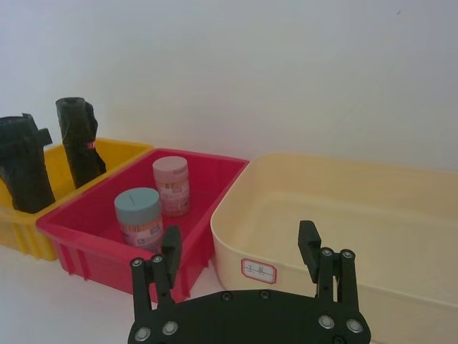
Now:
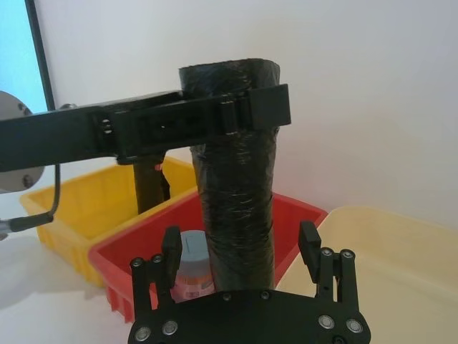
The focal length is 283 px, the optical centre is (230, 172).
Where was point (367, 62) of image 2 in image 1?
[265, 29]
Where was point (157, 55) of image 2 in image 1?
[68, 34]
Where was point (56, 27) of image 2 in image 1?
out of view
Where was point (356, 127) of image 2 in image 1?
[265, 87]
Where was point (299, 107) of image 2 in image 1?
[215, 75]
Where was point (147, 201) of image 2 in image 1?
[84, 176]
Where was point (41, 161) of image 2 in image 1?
moved
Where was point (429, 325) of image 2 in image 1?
[332, 230]
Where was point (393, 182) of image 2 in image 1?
[299, 129]
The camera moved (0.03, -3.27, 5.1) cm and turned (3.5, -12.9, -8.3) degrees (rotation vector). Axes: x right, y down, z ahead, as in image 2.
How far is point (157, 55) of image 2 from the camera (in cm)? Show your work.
Match in image 1: (68, 34)
Lens distortion: small
Corrected for the turn = (68, 34) rotated by (-3.5, 12.9, 8.3) degrees = (164, 50)
Disparity in x = 164 - 157 = 7 px, too small to triangulate
Estimated depth ≈ 55.4 cm
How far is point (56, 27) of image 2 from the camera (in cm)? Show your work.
Match in image 1: out of view, so can't triangulate
Estimated depth ≈ 70.6 cm
